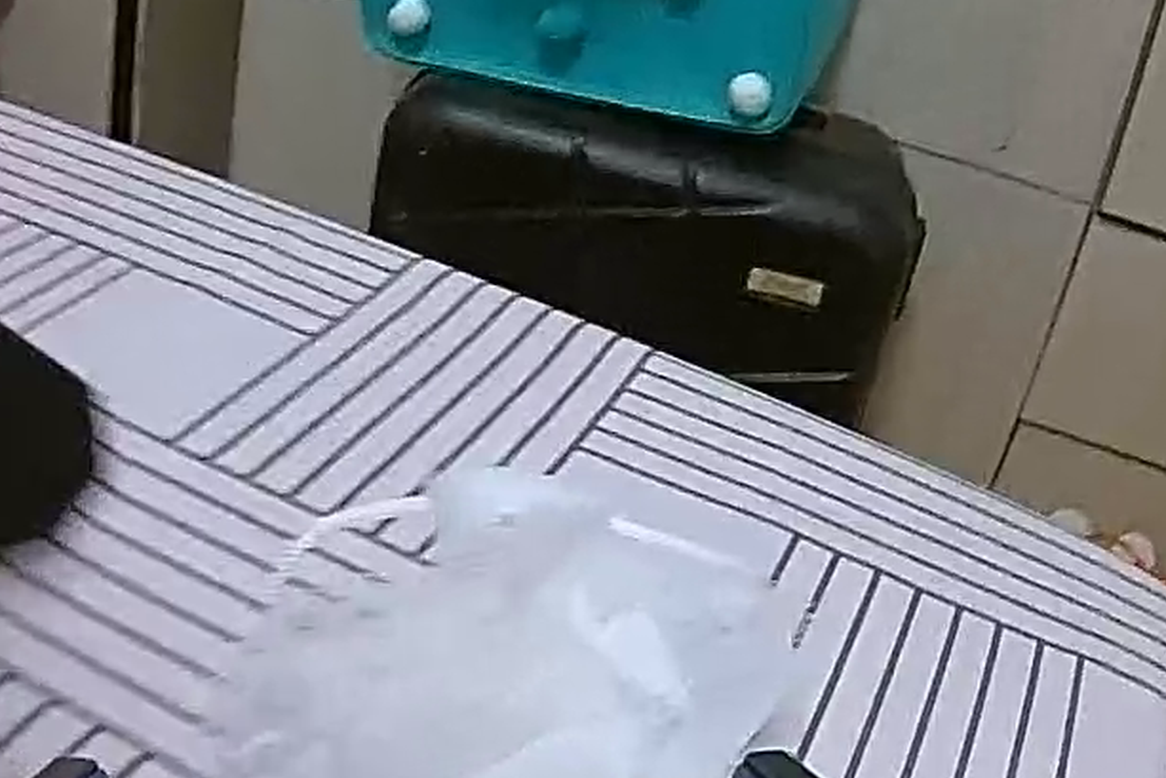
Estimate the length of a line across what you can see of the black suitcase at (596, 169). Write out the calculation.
True size ≈ 34.7 cm
Edges: (402, 91), (909, 295)
Size in pixels = √((909 − 402)² + (295 − 91)²) = 547 px
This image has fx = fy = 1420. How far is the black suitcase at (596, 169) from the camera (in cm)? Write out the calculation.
Distance = focal length × true size / size in pixels = 1420 × 34.7 / 547 = 90.1 cm
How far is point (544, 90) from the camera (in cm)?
88.6
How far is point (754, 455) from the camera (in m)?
0.34
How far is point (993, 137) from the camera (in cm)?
96.7
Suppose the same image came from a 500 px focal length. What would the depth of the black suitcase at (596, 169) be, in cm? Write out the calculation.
Distance = focal length × true size / size in pixels = 500 × 34.7 / 547 = 31.7 cm
